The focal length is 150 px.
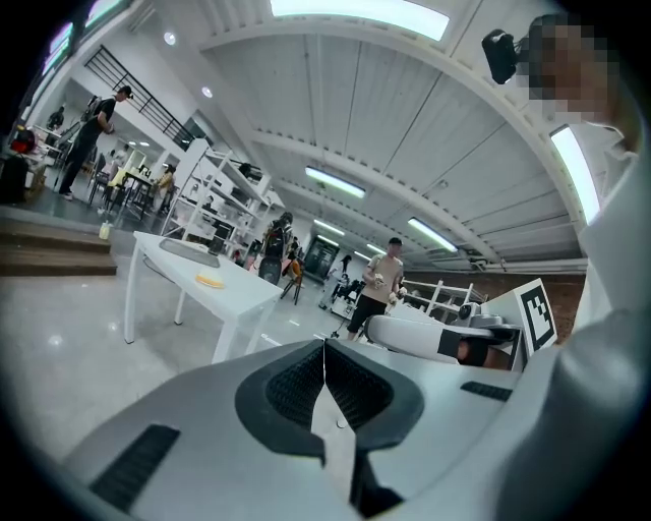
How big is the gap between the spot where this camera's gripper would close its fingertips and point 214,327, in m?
1.75

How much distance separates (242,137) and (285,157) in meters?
1.03

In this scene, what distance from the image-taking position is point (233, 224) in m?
2.82

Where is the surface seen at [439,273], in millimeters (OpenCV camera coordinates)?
(3606, 359, 4110)

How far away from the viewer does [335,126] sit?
1.81 meters

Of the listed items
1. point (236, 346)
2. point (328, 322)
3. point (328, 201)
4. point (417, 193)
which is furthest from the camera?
point (328, 201)

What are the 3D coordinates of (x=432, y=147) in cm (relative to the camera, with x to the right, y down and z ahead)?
(134.6, -141.1, 139.9)

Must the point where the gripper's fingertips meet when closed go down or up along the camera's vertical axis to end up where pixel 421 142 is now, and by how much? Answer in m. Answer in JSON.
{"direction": "up", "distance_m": 1.521}

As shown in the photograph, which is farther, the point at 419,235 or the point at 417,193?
the point at 419,235

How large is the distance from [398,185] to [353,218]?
2037 mm

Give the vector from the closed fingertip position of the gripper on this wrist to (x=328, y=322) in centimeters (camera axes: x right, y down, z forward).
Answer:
(9.8, 128.5, 317.1)

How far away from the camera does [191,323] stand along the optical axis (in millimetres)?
1156

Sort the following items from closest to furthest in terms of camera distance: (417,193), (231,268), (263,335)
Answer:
(231,268) → (263,335) → (417,193)

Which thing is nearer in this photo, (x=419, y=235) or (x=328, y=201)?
(x=419, y=235)

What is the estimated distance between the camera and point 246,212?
3.20m

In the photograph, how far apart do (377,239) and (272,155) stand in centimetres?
393.8

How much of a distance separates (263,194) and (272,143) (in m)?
1.73

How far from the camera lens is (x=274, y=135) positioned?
2425 millimetres

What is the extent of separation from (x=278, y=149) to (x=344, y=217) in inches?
108.50

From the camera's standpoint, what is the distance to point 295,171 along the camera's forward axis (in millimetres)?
3584

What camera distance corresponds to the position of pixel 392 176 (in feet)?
7.58

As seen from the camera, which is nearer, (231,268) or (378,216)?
(231,268)

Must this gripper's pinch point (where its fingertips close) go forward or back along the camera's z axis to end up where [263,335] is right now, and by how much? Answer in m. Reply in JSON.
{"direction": "forward", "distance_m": 1.617}

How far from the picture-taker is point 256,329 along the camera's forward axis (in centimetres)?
101.9

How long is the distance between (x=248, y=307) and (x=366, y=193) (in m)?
3.40

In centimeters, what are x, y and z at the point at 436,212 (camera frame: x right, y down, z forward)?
(200.6, -87.6, 230.2)

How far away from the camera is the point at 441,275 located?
3994 millimetres
